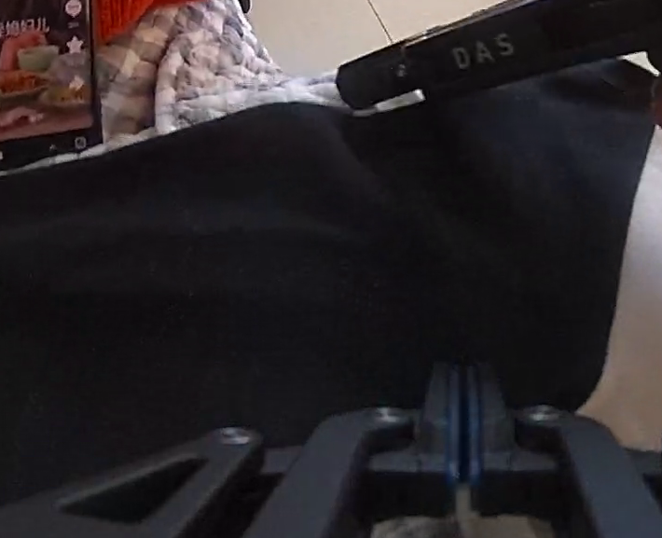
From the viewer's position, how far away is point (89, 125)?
0.250 meters

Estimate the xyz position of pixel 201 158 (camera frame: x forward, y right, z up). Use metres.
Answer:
(0.224, -0.043, 0.035)

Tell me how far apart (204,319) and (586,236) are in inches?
4.81

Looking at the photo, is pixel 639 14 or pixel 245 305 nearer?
pixel 639 14

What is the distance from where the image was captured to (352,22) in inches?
50.58

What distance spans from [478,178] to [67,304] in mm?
135

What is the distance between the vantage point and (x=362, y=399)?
0.546 ft

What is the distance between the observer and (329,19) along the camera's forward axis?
1287mm

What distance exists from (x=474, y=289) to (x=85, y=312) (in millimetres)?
108

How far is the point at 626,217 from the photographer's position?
22.7 cm

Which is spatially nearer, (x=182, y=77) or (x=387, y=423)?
(x=387, y=423)

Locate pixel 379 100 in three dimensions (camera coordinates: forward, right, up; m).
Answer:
(0.224, 0.015, 0.055)

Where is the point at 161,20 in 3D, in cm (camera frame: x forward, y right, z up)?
(35.2, -9.5, 13.0)

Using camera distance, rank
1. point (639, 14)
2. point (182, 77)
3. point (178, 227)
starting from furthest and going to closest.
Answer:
point (182, 77) > point (178, 227) > point (639, 14)

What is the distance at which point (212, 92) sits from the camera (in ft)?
0.921

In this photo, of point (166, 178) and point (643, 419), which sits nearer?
point (643, 419)

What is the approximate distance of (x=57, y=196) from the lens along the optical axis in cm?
21.1

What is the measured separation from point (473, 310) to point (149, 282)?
0.293 feet

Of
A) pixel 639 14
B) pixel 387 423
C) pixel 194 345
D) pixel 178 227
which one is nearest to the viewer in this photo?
pixel 387 423

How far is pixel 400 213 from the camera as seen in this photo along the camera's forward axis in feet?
0.706

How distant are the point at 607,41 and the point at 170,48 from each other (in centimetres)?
23.5

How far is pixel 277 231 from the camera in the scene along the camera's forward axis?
0.679 feet

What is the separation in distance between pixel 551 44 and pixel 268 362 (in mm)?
108
